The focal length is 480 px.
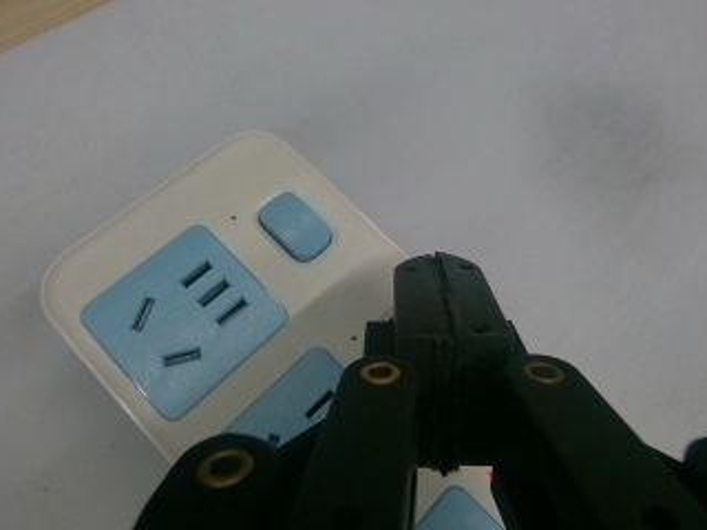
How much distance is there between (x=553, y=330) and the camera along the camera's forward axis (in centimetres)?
14.5

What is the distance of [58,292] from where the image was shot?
0.369 ft

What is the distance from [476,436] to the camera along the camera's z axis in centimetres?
8.0

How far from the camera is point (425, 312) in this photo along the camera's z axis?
0.085 metres

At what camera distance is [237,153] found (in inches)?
5.04

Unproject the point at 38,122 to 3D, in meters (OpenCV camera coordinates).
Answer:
(-0.102, -0.046, 0.162)

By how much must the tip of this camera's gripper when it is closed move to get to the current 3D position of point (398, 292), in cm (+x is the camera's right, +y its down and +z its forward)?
(-0.9, -0.2, -2.2)

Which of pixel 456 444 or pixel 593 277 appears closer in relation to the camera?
pixel 456 444

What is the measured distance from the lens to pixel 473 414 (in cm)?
8.0

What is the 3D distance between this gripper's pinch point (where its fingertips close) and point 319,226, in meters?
0.032

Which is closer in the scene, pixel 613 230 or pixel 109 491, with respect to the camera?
pixel 109 491

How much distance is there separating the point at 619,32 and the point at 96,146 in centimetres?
20.7

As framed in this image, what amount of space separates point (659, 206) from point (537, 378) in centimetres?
13.1

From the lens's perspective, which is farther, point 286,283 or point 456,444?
point 286,283

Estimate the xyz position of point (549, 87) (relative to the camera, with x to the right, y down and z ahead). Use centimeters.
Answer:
(7.6, -6.9, 18.0)

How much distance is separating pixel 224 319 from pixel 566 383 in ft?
0.246

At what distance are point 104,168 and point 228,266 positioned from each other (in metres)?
0.071

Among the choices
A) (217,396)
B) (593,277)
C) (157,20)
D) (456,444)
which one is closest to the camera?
(456,444)

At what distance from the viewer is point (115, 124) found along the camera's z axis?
164 mm

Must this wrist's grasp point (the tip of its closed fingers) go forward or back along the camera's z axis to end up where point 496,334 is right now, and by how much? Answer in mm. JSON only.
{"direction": "back", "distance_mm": 35}

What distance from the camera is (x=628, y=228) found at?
159 mm

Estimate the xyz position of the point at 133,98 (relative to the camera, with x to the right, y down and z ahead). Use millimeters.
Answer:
(-74, -57, 168)

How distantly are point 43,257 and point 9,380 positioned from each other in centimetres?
3.5

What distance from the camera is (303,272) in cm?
11.7

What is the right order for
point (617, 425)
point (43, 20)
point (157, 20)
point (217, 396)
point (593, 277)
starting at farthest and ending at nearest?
1. point (43, 20)
2. point (157, 20)
3. point (593, 277)
4. point (217, 396)
5. point (617, 425)

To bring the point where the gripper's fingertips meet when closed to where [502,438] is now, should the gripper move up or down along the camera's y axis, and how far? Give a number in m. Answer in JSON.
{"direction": "down", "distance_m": 0.020}

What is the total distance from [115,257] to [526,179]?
12.9 cm
